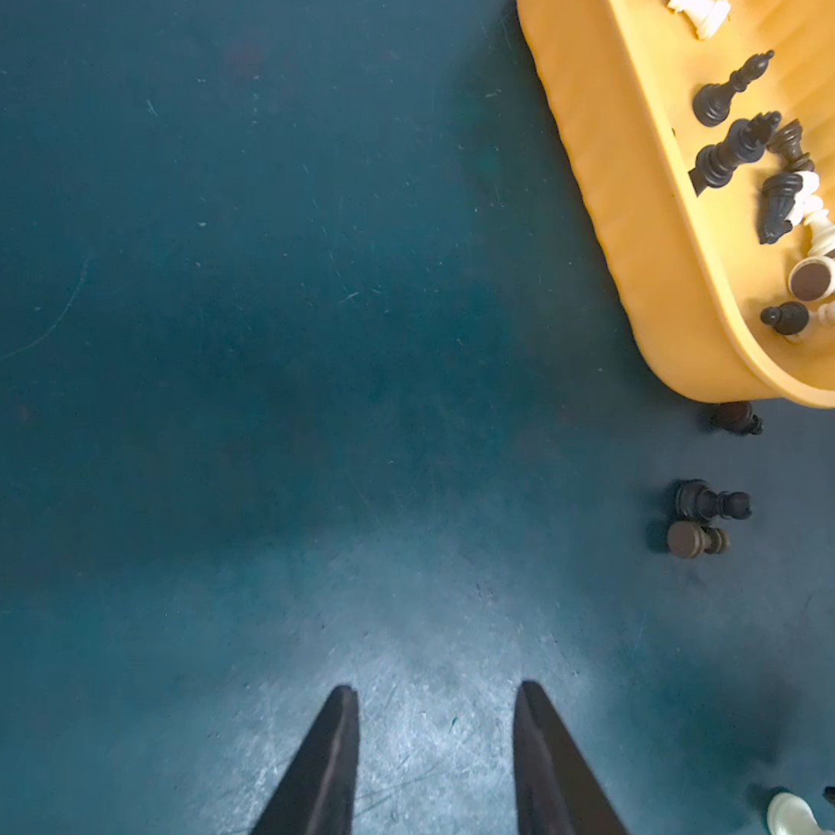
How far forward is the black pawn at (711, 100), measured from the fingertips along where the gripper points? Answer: 23.6 centimetres.
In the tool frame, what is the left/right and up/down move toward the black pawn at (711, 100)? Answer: Right by 13.9 centimetres, then up by 11.3 centimetres.
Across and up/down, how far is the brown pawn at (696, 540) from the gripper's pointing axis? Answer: Right by 11.4 centimetres, then down by 5.0 centimetres.
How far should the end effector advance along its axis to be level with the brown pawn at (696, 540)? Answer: 11.7 centimetres.
